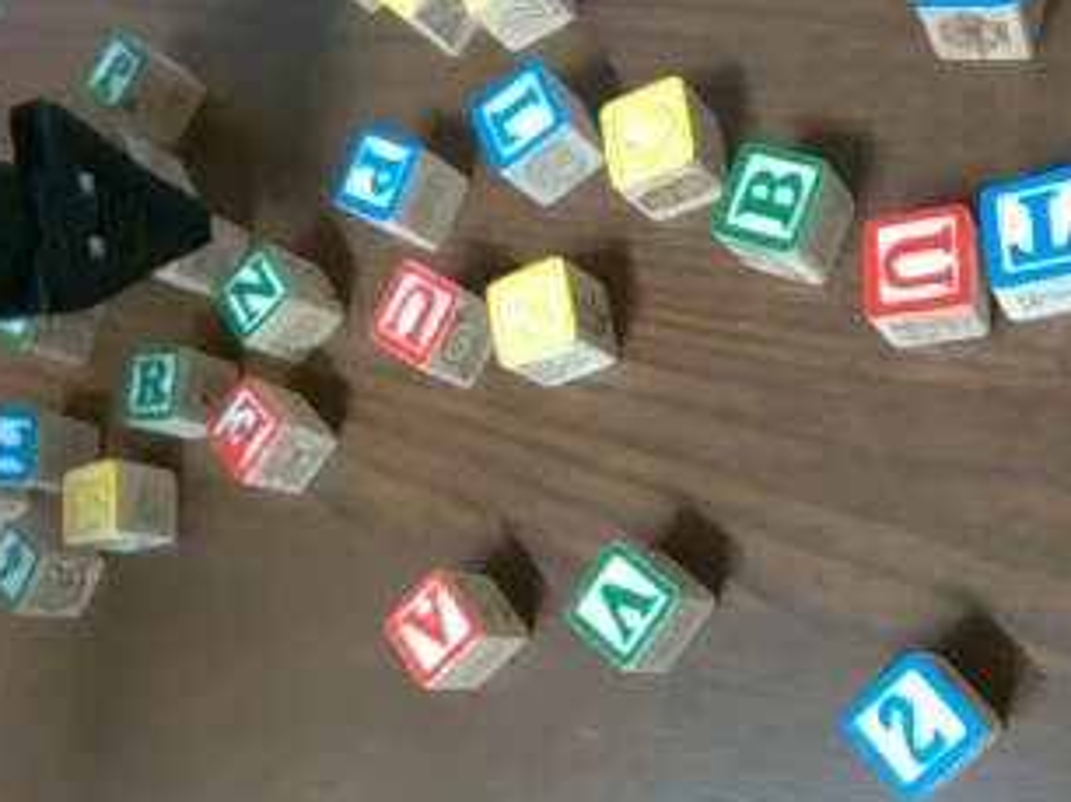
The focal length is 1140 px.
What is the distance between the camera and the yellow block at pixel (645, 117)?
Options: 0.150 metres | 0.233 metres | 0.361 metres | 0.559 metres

0.361 metres

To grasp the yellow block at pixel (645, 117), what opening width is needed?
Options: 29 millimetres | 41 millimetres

29 millimetres

